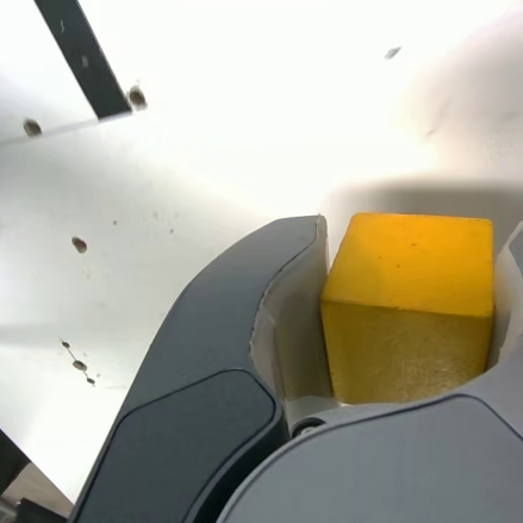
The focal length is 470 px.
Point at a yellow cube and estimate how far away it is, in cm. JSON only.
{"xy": [408, 304], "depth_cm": 10.6}
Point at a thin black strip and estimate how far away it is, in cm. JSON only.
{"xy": [106, 101], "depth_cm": 20.5}
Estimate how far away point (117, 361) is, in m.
0.32
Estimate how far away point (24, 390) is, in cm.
37.6
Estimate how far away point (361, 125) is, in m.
0.18
